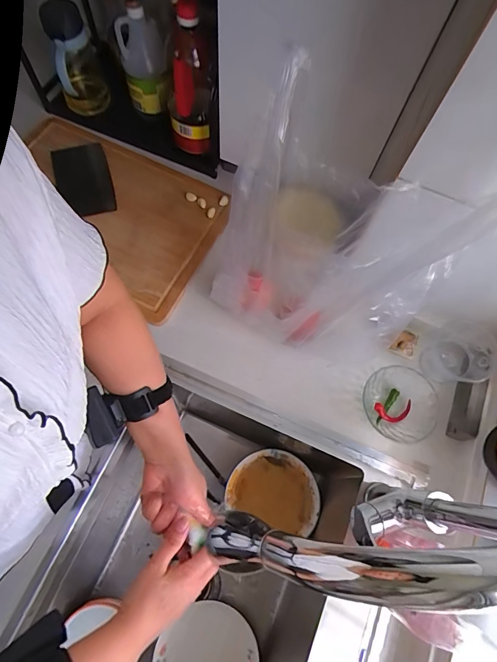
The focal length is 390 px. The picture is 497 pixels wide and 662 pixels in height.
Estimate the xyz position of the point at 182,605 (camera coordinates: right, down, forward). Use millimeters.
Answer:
(-74, 308, 434)

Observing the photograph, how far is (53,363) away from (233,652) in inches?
26.17

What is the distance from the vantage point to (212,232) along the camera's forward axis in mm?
712

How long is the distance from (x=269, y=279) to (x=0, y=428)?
408 mm

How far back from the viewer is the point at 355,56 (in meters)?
0.680

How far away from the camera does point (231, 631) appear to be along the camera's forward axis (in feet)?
2.265

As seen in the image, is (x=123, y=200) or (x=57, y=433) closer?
(x=57, y=433)

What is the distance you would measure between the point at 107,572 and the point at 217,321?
50.8 cm

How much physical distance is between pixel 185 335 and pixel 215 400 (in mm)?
122

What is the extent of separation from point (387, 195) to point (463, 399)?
38.6cm

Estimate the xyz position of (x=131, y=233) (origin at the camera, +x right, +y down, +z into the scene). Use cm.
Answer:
(-21.4, -17.8, 70.4)

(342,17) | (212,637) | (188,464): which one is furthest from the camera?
(212,637)

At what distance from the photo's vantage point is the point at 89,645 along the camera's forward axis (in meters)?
0.379

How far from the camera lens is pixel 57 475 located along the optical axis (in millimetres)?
374

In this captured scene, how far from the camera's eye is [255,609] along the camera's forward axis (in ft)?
2.300

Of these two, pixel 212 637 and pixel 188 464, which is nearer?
pixel 188 464

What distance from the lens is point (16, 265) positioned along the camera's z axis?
10.81 inches

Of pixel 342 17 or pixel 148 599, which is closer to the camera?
pixel 148 599

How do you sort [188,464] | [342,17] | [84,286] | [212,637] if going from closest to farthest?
[84,286] → [188,464] → [342,17] → [212,637]

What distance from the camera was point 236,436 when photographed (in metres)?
0.811

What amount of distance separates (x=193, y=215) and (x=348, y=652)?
945 mm

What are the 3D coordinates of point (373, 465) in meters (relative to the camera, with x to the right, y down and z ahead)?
(0.202, 0.217, 0.624)

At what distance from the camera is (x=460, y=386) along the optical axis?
638mm
